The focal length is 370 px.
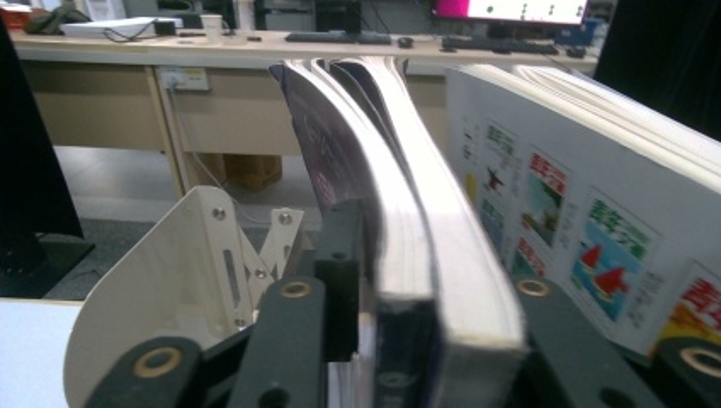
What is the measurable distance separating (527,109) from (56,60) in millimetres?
1745

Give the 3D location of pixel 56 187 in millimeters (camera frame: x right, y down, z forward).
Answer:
(-1017, -58, 1229)

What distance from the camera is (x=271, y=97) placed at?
139.8 centimetres

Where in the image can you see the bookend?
(170,281)

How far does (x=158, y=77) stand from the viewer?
1361 mm

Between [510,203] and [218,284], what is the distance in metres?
0.237

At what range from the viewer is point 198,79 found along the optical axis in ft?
4.472

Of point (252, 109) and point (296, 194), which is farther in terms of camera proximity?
point (296, 194)

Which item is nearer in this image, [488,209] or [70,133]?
[488,209]

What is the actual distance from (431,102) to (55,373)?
51.70 inches

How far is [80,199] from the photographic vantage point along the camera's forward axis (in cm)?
181.7

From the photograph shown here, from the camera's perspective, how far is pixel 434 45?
152.8 cm

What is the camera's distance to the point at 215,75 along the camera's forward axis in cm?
136.0

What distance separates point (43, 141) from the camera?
1.145 m

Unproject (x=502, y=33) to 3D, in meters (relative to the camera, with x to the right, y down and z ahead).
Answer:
(0.625, -0.757, 1.620)

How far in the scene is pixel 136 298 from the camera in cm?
19.7

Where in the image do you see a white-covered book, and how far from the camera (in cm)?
[579,237], 11.3 cm

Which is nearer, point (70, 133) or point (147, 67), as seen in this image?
point (147, 67)

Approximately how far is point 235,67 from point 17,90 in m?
0.626
